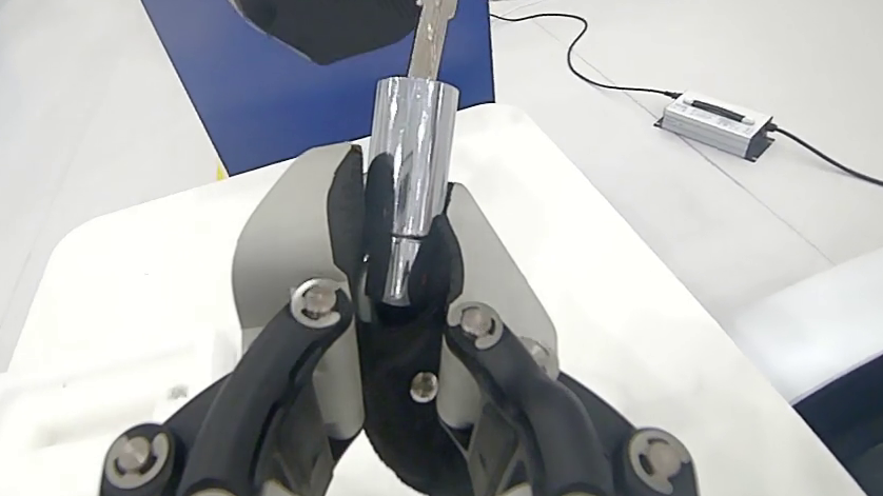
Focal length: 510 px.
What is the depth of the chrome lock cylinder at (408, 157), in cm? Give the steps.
Physical size ≈ 5.0 cm
Endpoints: (390, 303), (419, 78)
Size in the image = √((419 − 390)² + (303 − 78)²) = 227 px
Depth = focal length × physical size ÷ size in the image = 510 × 5.0 ÷ 227 = 11.2 cm
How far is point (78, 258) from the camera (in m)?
0.570
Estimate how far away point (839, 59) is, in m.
1.632
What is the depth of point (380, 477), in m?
0.337
